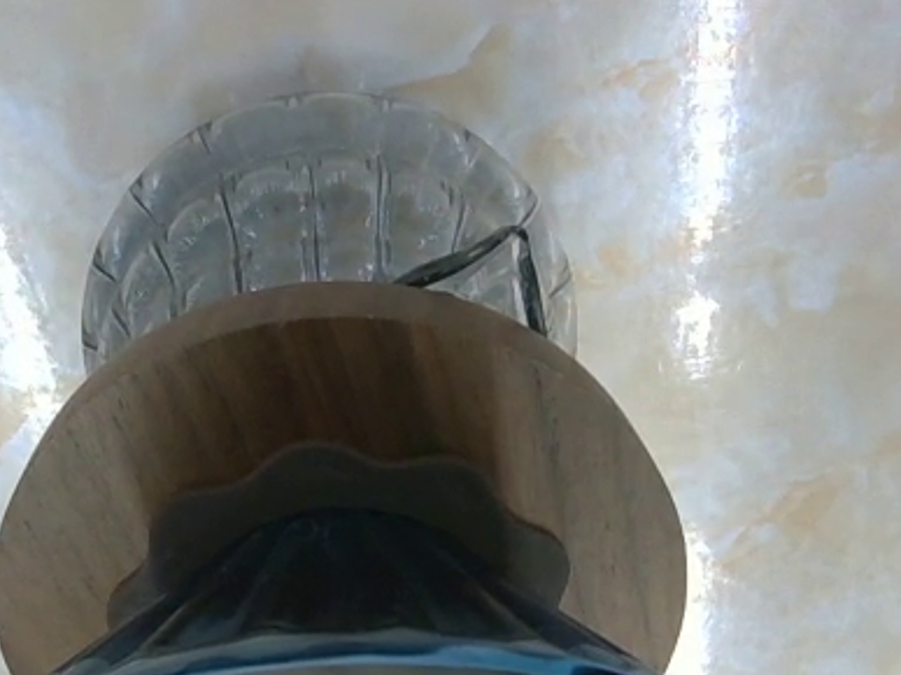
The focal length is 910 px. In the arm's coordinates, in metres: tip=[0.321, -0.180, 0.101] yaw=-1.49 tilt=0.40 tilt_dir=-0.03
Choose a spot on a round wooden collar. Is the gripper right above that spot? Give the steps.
Round wooden collar: pixel (378, 371)
Going straight down, the gripper lands at: (340, 348)
Gap right in the picture ≈ 0.003 m
Gap up in the picture ≈ 0.039 m, after correcting for the viewing angle (in raw pixels, the point is below the landing spot)
Picture right, in the arm's axes = (cos(yaw), sin(yaw)) = (cos(-1.49), sin(-1.49)) = (0.081, -0.997)
Picture up, in the arm's axes = (-sin(yaw), cos(yaw)) = (0.997, 0.081)
Move = gap right × picture right + gap up × picture up = 0.003 × (0.081, -0.997) + 0.039 × (0.997, 0.081) = (0.039, 0.000) m
Target = tip + move = (0.321, -0.180) + (0.039, 0.000) = (0.360, -0.180) m
Distance to move = √(0.039² + 0.000²) = 0.039 m
Lined up (within 0.02 m)? 0.039 ≥ 0.02, so no
